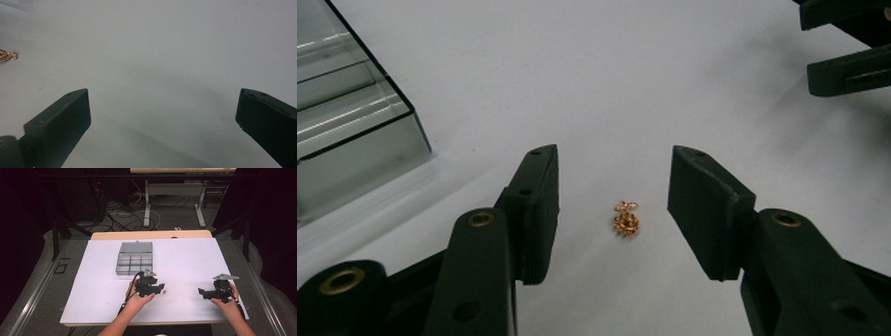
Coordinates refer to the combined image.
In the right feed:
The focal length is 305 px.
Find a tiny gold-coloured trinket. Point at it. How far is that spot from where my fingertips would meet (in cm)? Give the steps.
Where the fingertips would meet: at (620, 188), depth: about 11.4 cm
Tiny gold-coloured trinket: at (626, 219), depth: about 16.7 cm
Ahead = object depth - fingertip depth = 16.7 - 11.4 = 5.3 cm
Right of the fingertips: about 0.8 cm
Down from the fingertips: about 2.1 cm
Distance = sqrt(ahead^2 + right^2 + down^2) = sqrt(5.3^2 + 0.8^2 + 2.1^2) = 5.8 cm
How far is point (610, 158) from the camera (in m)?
0.19
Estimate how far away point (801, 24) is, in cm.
26.4
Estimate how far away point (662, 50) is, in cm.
25.1
